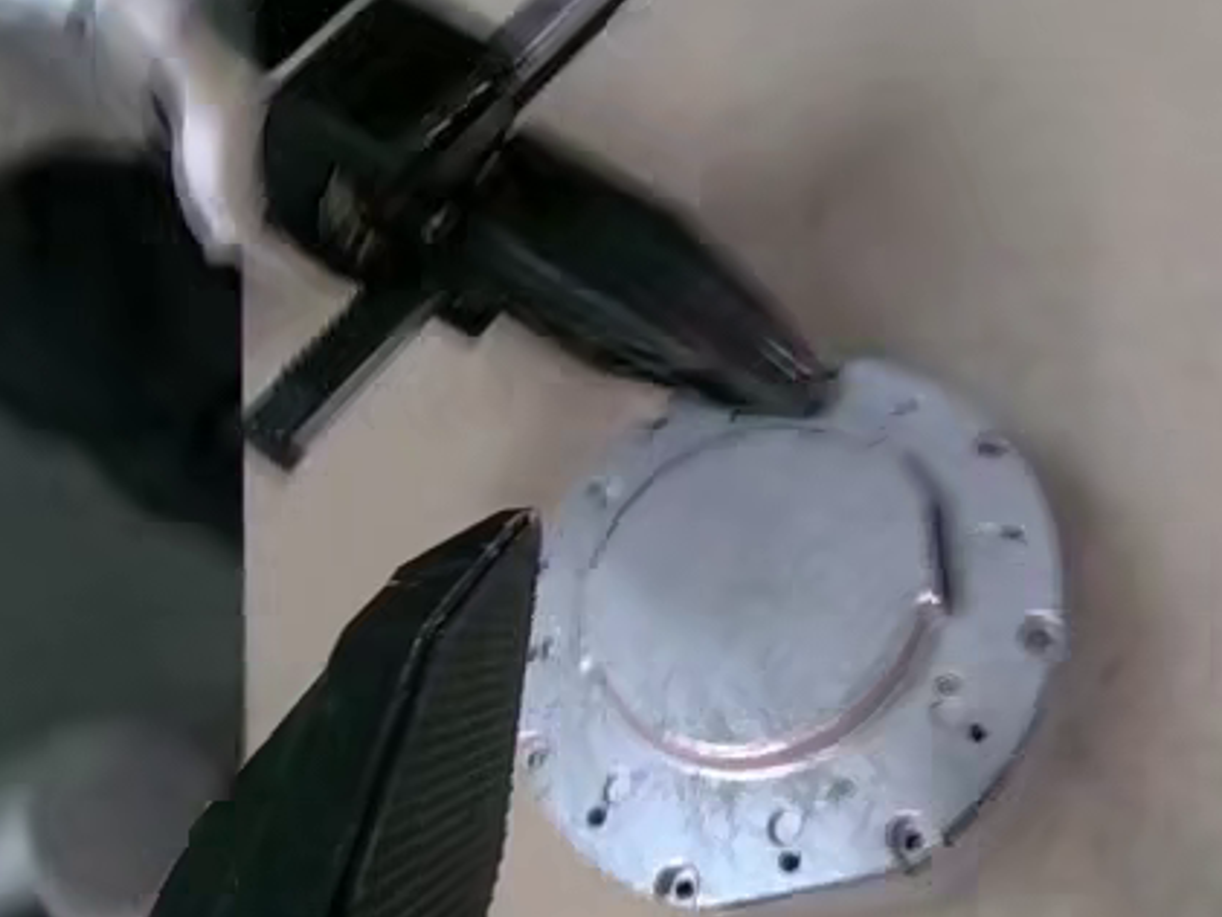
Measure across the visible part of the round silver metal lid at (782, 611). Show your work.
True span ≈ 7.0 cm
Endpoints: (751, 416), (828, 888)
Span in pixels = √((828 - 751)² + (888 - 416)²) = 478 px
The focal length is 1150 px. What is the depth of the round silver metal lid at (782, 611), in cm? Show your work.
Distance from the camera = focal length · true span / span in pixels = 1150 · 7.0 / 478 = 16.8 cm
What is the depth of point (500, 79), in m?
0.184
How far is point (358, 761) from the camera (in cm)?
6.8
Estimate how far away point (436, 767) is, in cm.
7.3
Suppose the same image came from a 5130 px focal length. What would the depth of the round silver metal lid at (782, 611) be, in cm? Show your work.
Distance from the camera = focal length · true span / span in pixels = 5130 · 7.0 / 478 = 75.1 cm
